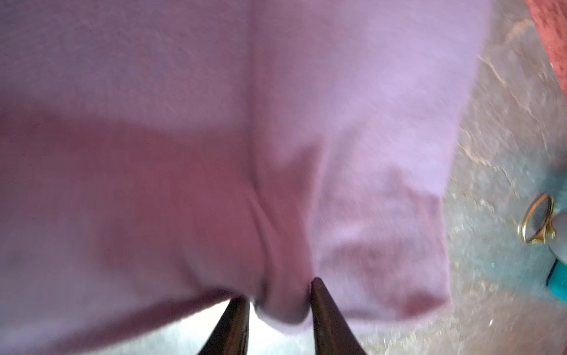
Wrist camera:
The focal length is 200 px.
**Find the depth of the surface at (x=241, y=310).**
75 mm.

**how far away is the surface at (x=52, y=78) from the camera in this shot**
71 mm.

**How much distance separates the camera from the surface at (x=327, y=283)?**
127 mm.

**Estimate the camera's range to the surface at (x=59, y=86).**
72 mm.

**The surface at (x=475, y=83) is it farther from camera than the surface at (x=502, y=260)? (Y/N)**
N.

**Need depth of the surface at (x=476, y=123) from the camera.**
191 mm.

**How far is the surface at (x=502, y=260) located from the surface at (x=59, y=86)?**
444 mm.

